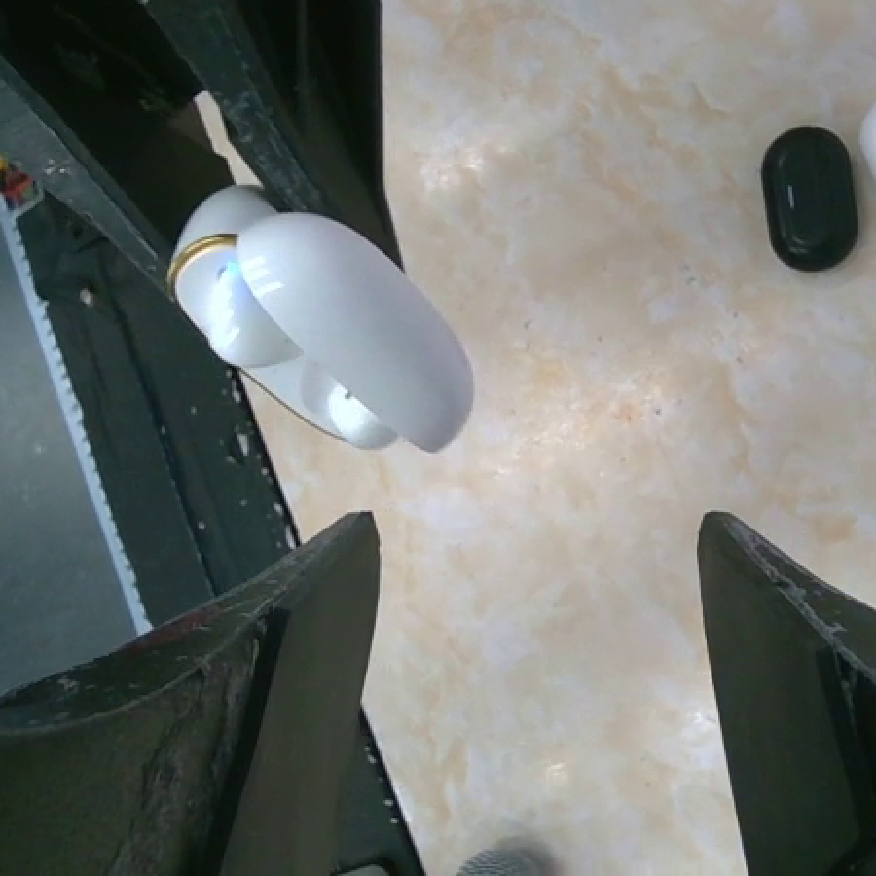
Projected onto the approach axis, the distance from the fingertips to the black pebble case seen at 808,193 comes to 24 cm.
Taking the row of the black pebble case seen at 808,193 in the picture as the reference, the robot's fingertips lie below it.
